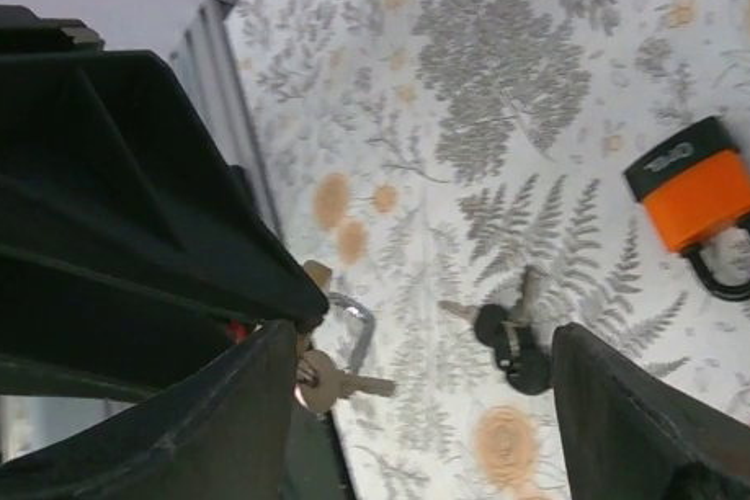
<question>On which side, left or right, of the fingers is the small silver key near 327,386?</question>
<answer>left</answer>
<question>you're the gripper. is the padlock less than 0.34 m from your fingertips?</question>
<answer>Yes.</answer>
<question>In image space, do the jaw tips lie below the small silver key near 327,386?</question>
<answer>No.</answer>
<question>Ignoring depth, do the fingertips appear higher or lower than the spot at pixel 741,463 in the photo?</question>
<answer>Higher.</answer>
